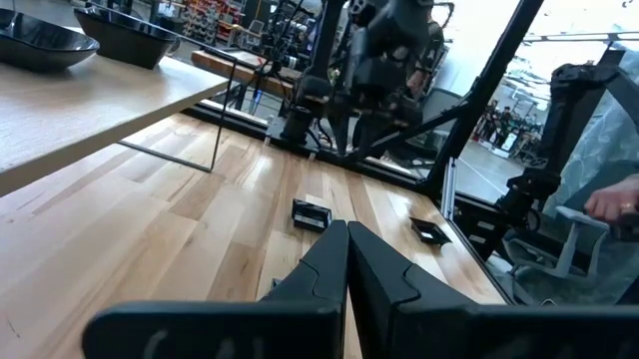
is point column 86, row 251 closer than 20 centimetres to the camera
No.
